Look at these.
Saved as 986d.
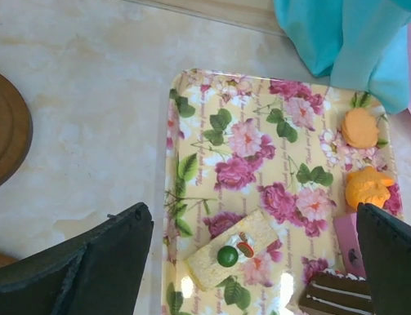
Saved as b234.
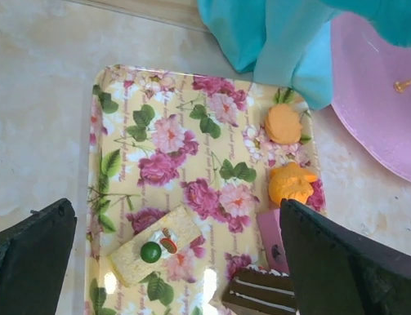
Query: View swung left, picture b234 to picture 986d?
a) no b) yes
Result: b
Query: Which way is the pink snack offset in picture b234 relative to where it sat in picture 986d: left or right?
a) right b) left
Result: b
